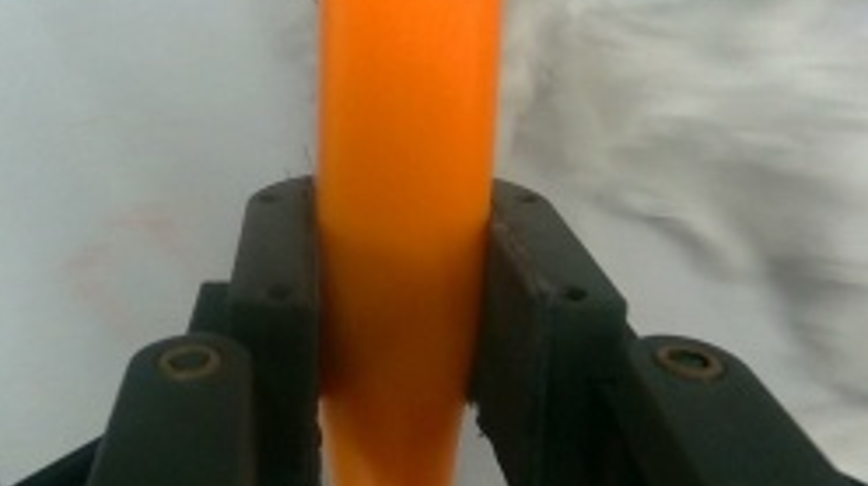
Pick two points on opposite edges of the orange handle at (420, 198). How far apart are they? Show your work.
True size ≈ 2.0 cm
Edges: (321, 196), (489, 200)
Size in pixels = √((489 − 321)² + (200 − 196)²) = 168 px
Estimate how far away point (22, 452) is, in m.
0.176
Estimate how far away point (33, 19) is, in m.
0.193
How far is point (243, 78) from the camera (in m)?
0.177
